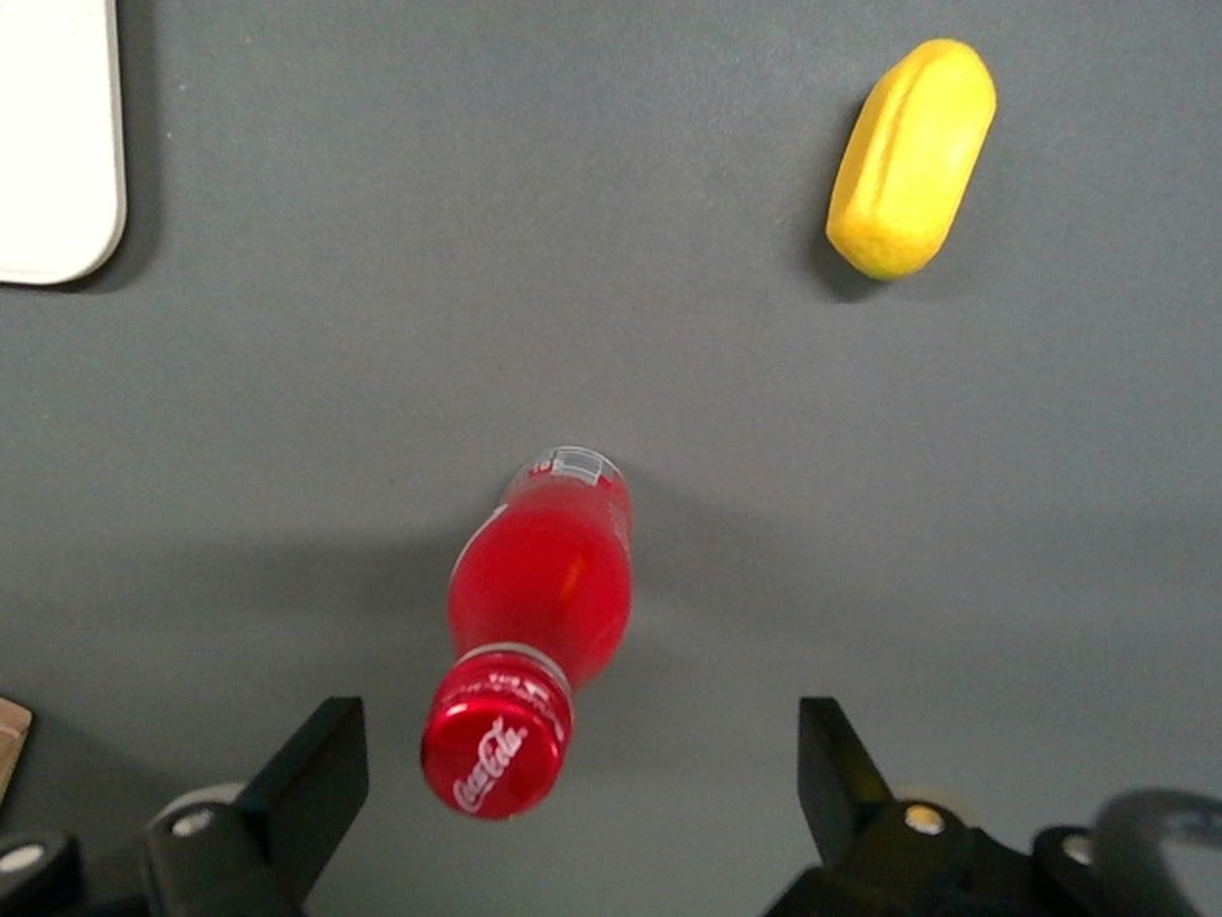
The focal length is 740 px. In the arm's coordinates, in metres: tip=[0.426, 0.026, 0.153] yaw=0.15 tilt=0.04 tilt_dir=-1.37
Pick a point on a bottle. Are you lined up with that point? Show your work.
Bottle: at (537, 608)
Going straight down, the gripper lands at: (574, 711)
Gap right in the image: about -0.009 m
Gap up in the image: about 0.016 m
Image right, in the arm's axes = (cos(yaw), sin(yaw)) = (cos(0.15), sin(0.15)) = (0.989, 0.149)
Image up, in the arm's axes = (-sin(yaw), cos(yaw)) = (-0.149, 0.989)
Move = gap right * image right + gap up * image up = -0.009 * (0.989, 0.149) + 0.016 * (-0.149, 0.989) = (-0.011, 0.014) m
Target = tip + move = (0.426, 0.026) + (-0.011, 0.014) = (0.415, 0.040) m
Distance to move = sqrt((-0.011)^2 + 0.014^2) = 0.018 m
Lined up (within 0.02 m)? 0.018 < 0.02, so yes
